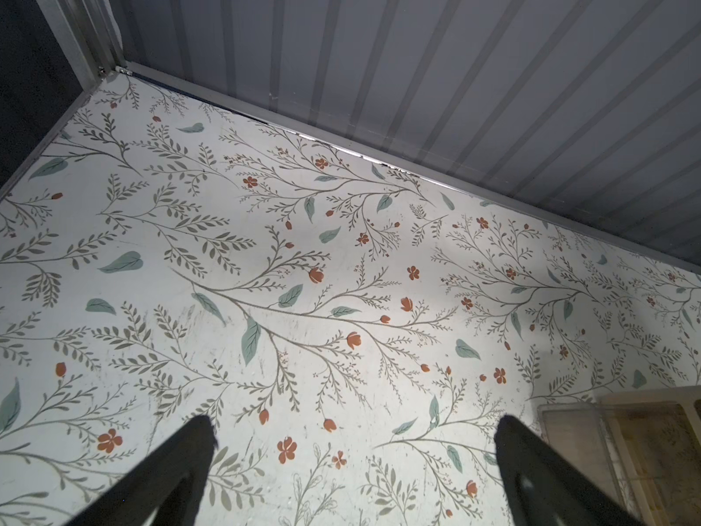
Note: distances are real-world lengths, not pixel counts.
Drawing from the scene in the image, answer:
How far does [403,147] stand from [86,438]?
0.447 metres

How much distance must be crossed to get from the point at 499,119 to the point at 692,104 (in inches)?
7.95

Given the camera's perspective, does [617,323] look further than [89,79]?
Yes

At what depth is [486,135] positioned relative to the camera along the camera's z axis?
401mm

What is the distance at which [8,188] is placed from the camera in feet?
0.869

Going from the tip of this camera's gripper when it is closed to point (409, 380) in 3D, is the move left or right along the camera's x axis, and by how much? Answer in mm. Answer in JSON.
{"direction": "right", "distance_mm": 58}

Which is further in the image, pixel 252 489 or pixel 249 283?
pixel 249 283

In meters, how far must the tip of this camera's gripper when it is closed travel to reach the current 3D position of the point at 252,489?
0.187

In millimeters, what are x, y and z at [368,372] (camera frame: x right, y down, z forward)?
(17, 99, 286)

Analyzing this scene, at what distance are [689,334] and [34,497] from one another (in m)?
0.761

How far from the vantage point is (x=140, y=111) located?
330mm

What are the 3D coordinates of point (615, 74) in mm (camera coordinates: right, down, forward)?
(289, -192, 317)

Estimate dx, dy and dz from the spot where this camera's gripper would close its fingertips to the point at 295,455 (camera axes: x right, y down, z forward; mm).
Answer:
(-46, 97, 147)

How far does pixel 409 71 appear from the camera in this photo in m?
0.347

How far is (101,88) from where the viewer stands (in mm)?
327

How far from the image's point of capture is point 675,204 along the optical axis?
44.8 cm

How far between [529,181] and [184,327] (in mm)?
496

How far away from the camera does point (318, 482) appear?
0.239 metres

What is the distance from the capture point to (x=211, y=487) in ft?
0.721

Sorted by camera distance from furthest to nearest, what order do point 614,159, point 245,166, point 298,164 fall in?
1. point 614,159
2. point 298,164
3. point 245,166

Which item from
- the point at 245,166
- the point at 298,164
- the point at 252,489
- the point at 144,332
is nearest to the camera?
the point at 252,489

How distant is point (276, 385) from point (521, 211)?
0.416 meters

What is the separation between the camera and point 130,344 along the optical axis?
0.241 meters

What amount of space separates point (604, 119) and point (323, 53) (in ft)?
1.148

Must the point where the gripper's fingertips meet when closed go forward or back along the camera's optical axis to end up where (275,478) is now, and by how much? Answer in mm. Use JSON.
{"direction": "forward", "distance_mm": 137}

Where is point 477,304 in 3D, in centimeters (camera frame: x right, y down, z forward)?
(15.4, 4.7, 35.5)
